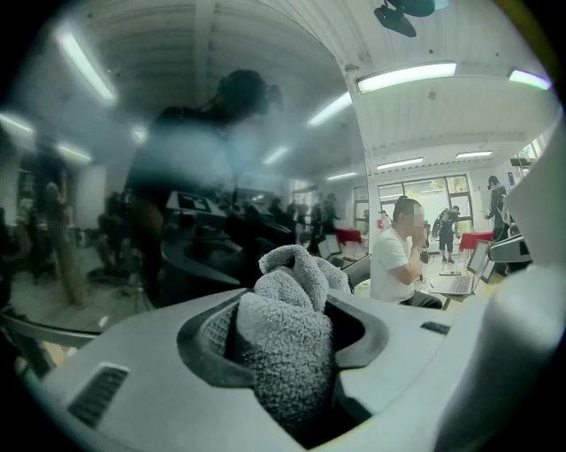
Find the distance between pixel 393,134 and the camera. approx. 211.2 centimeters
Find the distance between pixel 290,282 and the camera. approx. 9.4 centimeters
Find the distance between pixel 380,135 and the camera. approx. 223.4 centimeters
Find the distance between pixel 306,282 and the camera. approx. 9.5 centimeters
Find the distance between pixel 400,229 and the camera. approx. 74.5 centimeters
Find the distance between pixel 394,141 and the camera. approx. 234.1 centimeters
